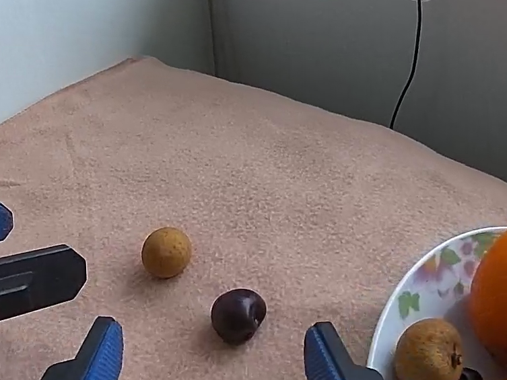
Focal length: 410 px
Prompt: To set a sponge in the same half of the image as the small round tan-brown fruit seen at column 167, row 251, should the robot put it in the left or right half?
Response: Left

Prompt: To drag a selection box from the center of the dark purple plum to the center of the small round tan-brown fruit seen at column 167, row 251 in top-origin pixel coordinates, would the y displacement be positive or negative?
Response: Negative

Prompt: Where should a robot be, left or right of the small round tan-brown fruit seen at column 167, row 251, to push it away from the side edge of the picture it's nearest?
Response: Left

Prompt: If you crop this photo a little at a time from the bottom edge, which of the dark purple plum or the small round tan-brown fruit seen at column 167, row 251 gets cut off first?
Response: The dark purple plum

